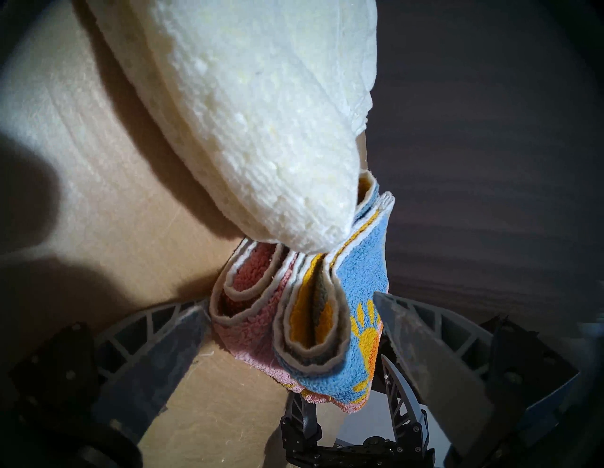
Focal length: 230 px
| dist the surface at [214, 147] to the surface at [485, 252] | 1215 mm |
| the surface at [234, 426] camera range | 146 mm |
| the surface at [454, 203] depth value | 854 mm |
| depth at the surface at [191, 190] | 99 mm |
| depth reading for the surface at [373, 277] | 187 mm |
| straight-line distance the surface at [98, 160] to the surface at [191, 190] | 39 mm |
